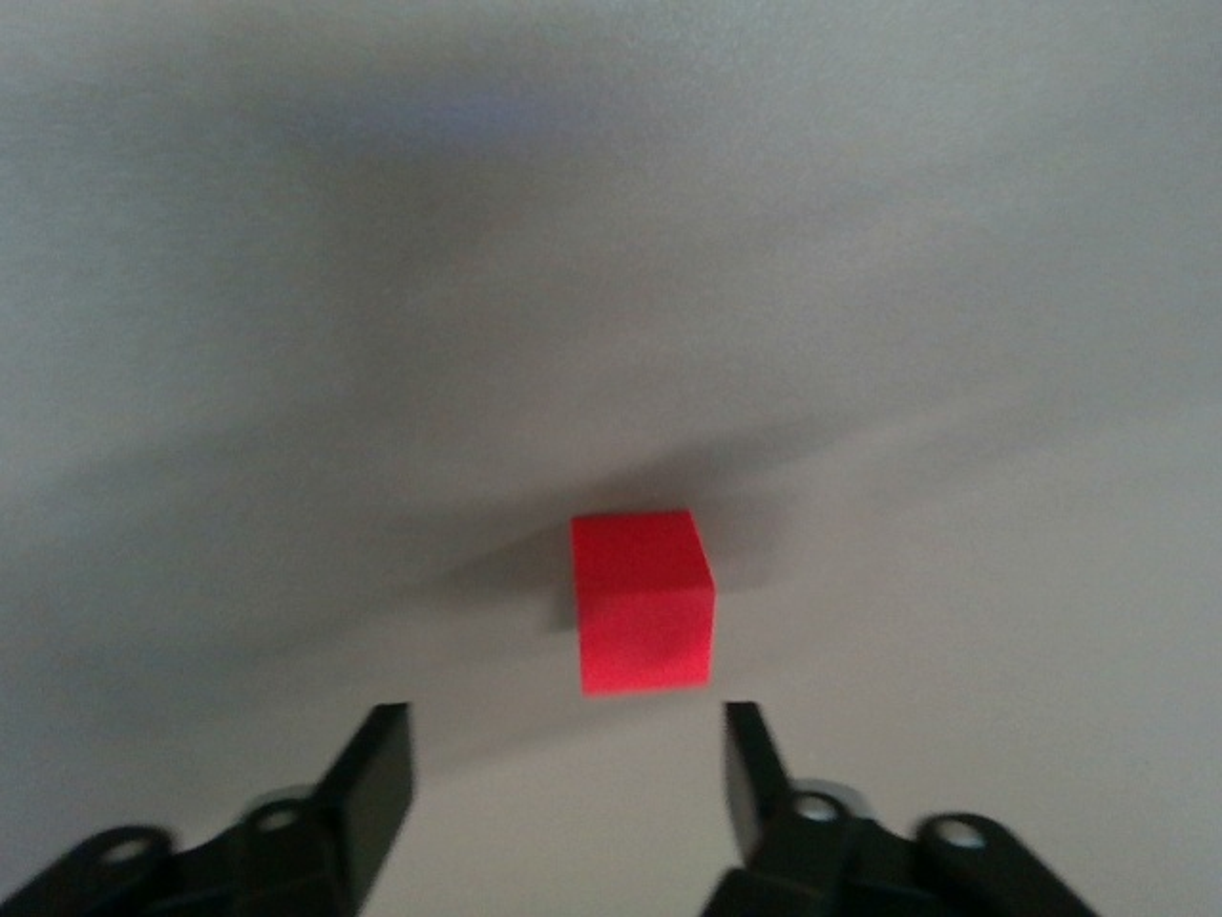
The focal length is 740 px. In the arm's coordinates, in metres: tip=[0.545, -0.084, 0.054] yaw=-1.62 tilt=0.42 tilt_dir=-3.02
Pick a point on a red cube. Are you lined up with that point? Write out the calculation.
Red cube: at (646, 593)
Spot straight below the gripper: (559, 556)
Offset right in the picture ≈ 0.021 m
Offset up in the picture ≈ 0.015 m (measured parallel to the ground, though from here the point appears below the landing spot)
Picture right, in the arm's axes = (cos(yaw), sin(yaw)) = (cos(-1.62), sin(-1.62)) = (-0.049, -0.999)
Picture up, in the arm's axes = (-sin(yaw), cos(yaw)) = (0.999, -0.049)
Move = offset right × picture right + offset up × picture up = 0.021 × (-0.049, -0.999) + 0.015 × (0.999, -0.049) = (0.014, -0.022) m
Goal = tip + move = (0.545, -0.084) + (0.014, -0.022) = (0.559, -0.106) m
Length of the move = √(0.014² + (-0.022)²) = 0.026 m
Lined up (within 0.02 m)? 0.026 ≥ 0.02, so no
